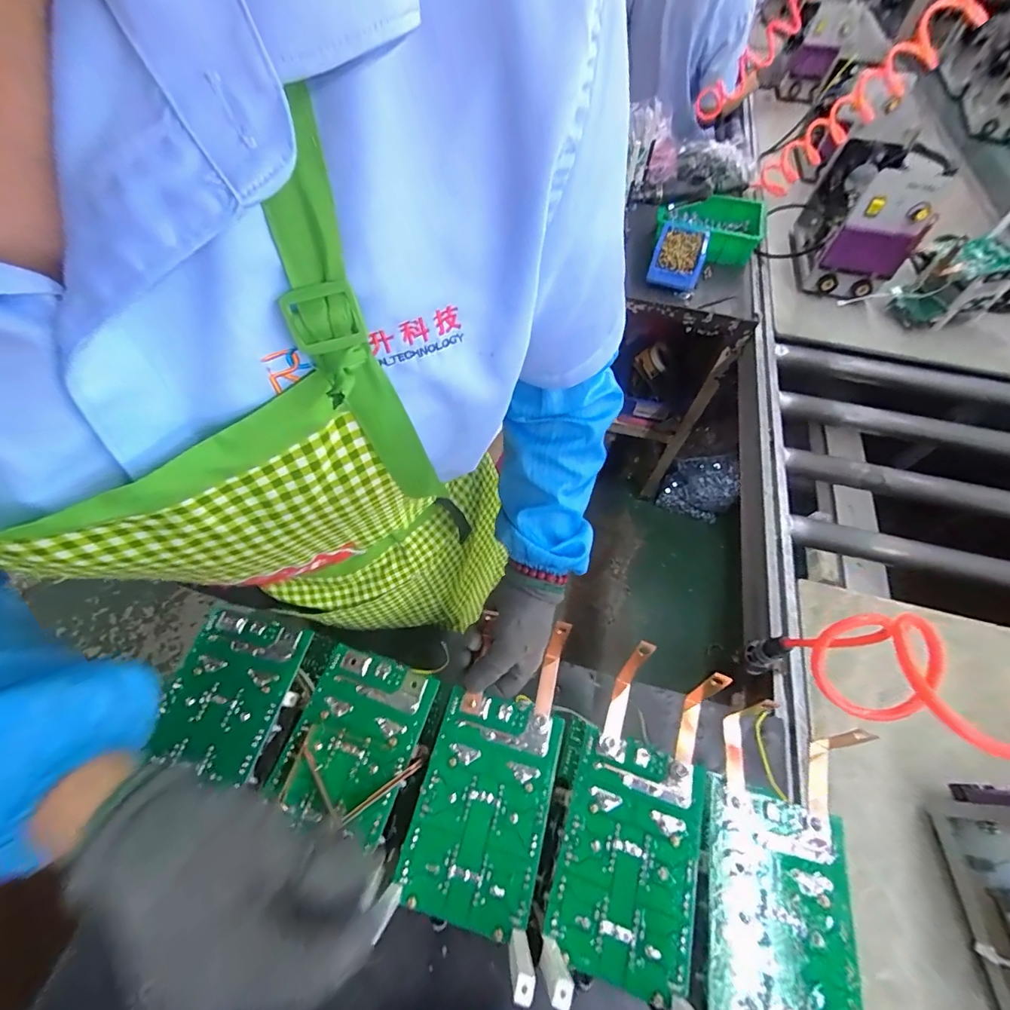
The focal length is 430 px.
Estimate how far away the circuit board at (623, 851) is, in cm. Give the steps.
Opposite edges: (655, 750), (610, 983)
True span ≈ 20.1 cm
Span in pixels = √((655 − 610)² + (983 − 750)²) = 237 px
Distance = focal length × true span / span in pixels = 430 × 20.1 / 237 = 36.5 cm
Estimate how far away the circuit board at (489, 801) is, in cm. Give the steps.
Opposite edges: (516, 699), (471, 933)
True span ≈ 20.8 cm
Span in pixels = √((516 − 471)² + (933 − 699)²) = 238 px
Distance = focal length × true span / span in pixels = 430 × 20.8 / 238 = 37.6 cm
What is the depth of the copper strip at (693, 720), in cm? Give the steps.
Opposite edges: (719, 673), (676, 763)
True span ≈ 9.6 cm
Span in pixels = √((719 − 676)² + (763 − 673)²) = 100 px
Distance = focal length × true span / span in pixels = 430 × 9.6 / 100 = 41.3 cm
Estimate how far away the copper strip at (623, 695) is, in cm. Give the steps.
Opposite edges: (644, 641), (604, 745)
True span ≈ 10.9 cm
Span in pixels = √((644 − 604)² + (745 − 641)²) = 111 px
Distance = focal length × true span / span in pixels = 430 × 10.9 / 111 = 42.2 cm
